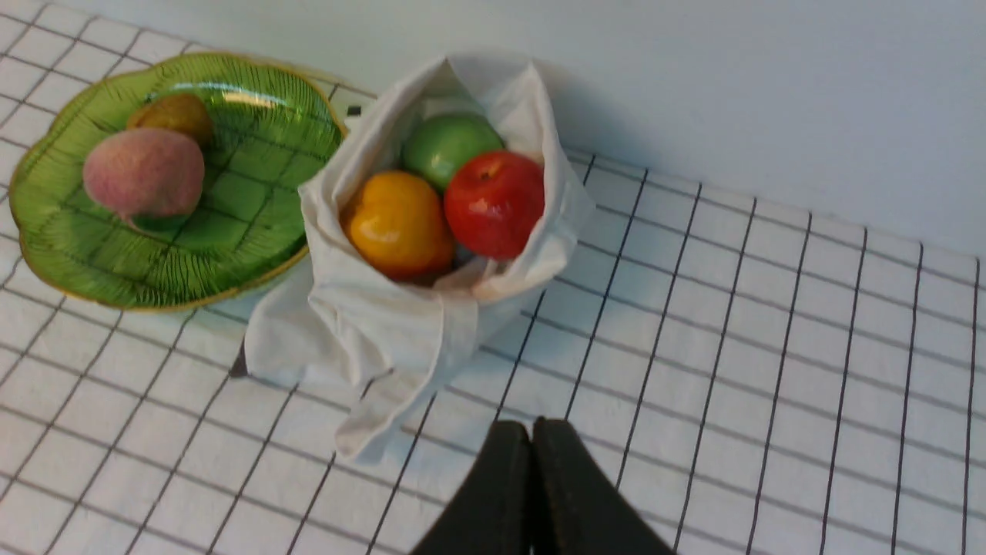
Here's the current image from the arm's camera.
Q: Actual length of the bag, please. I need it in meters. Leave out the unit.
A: 0.277
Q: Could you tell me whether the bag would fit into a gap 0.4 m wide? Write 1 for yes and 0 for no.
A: 1
